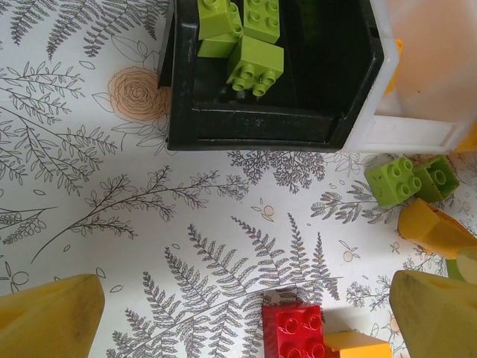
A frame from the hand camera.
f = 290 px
To carry something from the lime-green plastic brick located at (393, 183) over to the red lego located at (292, 326), which direction in the camera image does the arm travel, right or left?
a) right b) left

b

To put the lime-green plastic brick located at (393, 183) on the opposite side of the red lego located at (292, 326) in the camera's view, should it be moved right or left?
a) left b) right

a

Ranking the objects by how close they appear to the image's bottom edge, closest first, does the red lego located at (292, 326) rank above the lime-green plastic brick located at (393, 183)?
a) yes b) no

a

